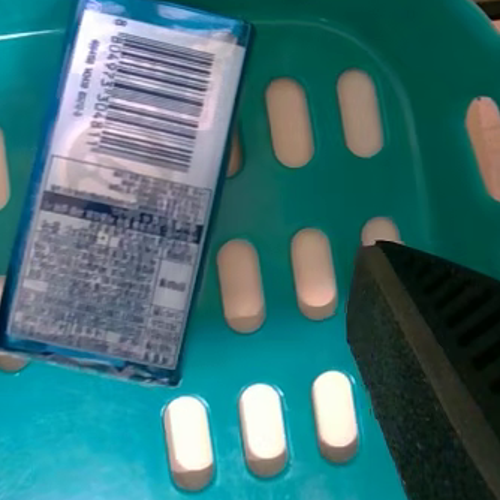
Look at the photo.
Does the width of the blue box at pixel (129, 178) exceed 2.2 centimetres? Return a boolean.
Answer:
True
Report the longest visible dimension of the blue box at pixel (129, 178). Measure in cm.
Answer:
7.6 centimetres
